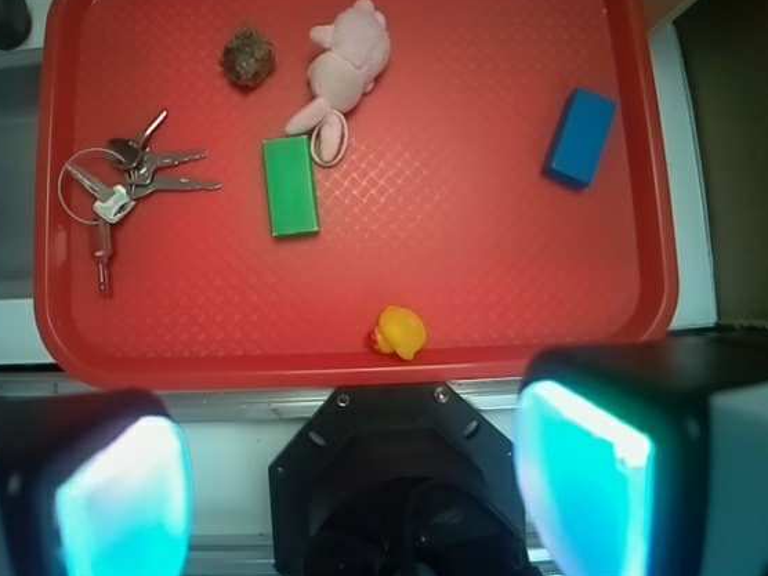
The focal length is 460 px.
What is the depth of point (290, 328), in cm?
29.5
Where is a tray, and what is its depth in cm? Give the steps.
Pixel: (351, 352)
Endpoints: (38, 170), (660, 146)
Span in pixels = sqrt((660 - 38)^2 + (170 - 146)^2) = 622 px
Physical span: about 41.4 cm
Distance = focal length * physical span / span in pixels = 460 * 41.4 / 622 = 30.6 cm
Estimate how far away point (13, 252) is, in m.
0.306
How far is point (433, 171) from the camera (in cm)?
30.5
